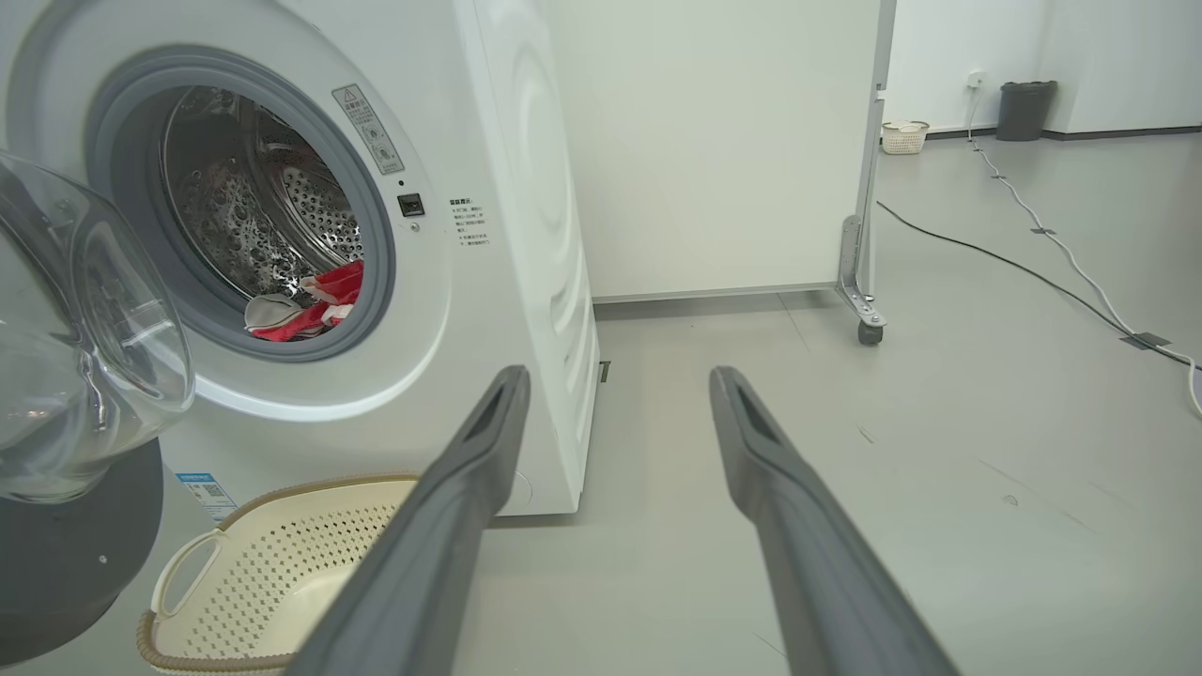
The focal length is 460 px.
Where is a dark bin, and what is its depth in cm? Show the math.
Pixel: (1024, 95)
Edges: (999, 110), (1048, 110)
Size in the image = 1048 - 999 = 49 px
True size ≈ 23.4 cm
Depth = focal length × true size / size in the image = 460 × 23.4 / 49 = 219.7 cm
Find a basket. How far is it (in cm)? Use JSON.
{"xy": [294, 541], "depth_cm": 60.2}
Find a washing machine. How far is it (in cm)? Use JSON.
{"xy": [386, 161], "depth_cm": 41.8}
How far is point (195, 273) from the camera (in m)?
0.536
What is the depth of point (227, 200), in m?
0.600
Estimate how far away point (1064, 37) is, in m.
2.081
